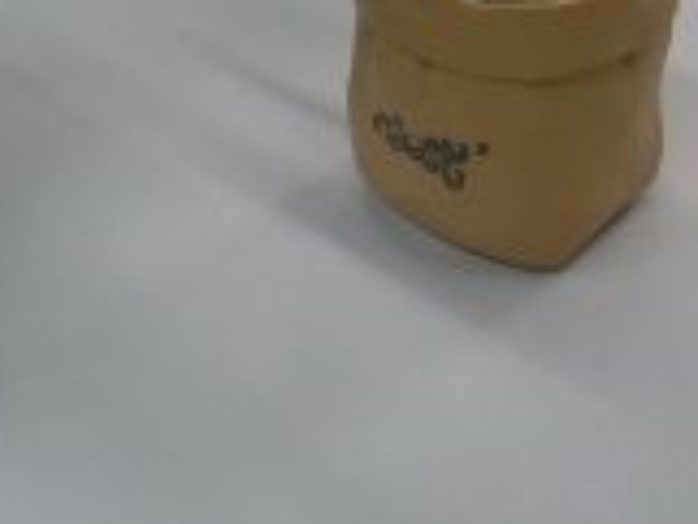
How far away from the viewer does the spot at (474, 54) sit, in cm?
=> 20.5 centimeters
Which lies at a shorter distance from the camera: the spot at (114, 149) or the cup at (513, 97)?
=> the cup at (513, 97)
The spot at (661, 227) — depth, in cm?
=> 25.0 centimeters
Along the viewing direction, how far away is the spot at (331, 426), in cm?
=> 21.5 centimeters
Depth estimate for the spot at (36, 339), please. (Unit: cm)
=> 24.9 centimeters
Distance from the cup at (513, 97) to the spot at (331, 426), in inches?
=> 3.3 inches
